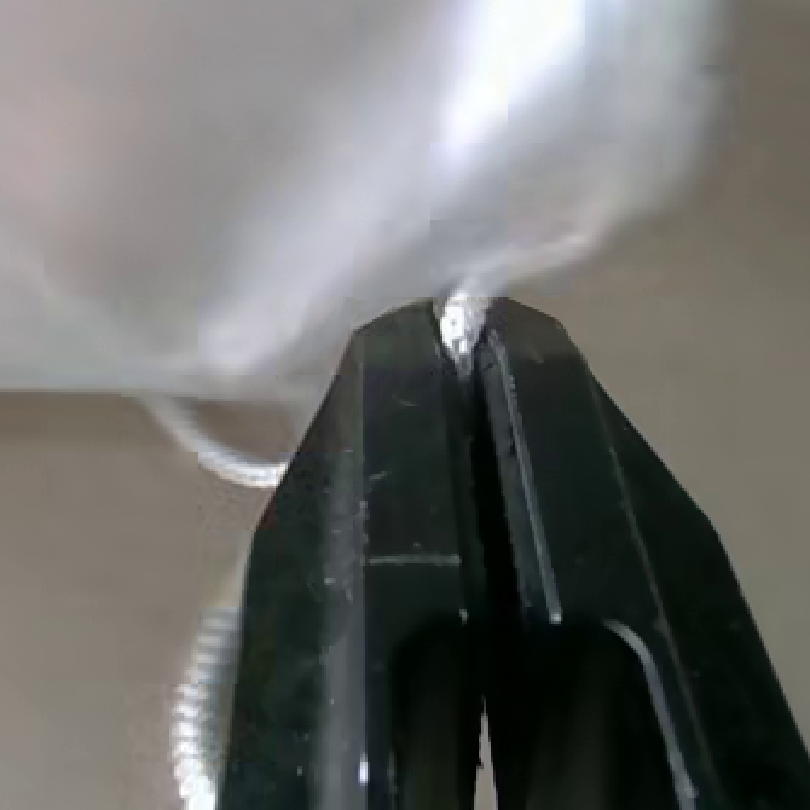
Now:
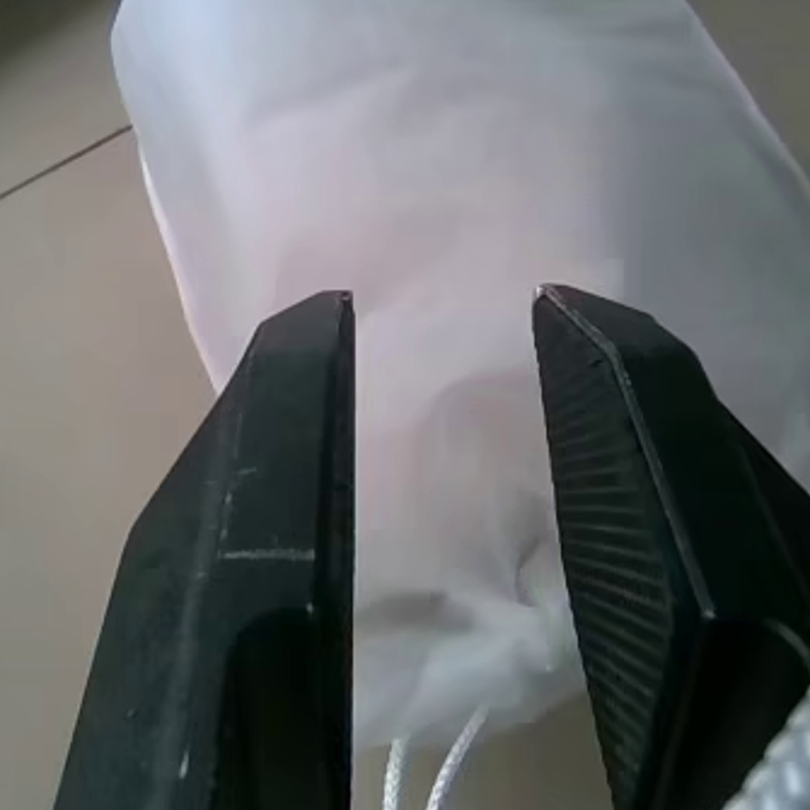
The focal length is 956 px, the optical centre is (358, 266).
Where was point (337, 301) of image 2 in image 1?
on the gripper
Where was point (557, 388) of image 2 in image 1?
on the gripper
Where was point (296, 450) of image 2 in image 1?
on the gripper
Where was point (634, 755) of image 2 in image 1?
on the gripper
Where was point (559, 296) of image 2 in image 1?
on the gripper
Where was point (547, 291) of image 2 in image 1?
on the gripper
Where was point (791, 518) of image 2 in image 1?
on the gripper
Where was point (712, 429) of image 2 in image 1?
on the gripper
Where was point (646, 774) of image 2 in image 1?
on the gripper
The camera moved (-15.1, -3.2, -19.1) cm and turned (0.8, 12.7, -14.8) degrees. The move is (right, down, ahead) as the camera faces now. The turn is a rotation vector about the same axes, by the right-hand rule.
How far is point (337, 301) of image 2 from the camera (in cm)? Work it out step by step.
Match in image 1: it moves with the camera, so can't triangulate
Depth ≈ 9.4 cm
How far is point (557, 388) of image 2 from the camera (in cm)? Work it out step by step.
Match in image 1: it moves with the camera, so can't triangulate
Depth ≈ 9.3 cm
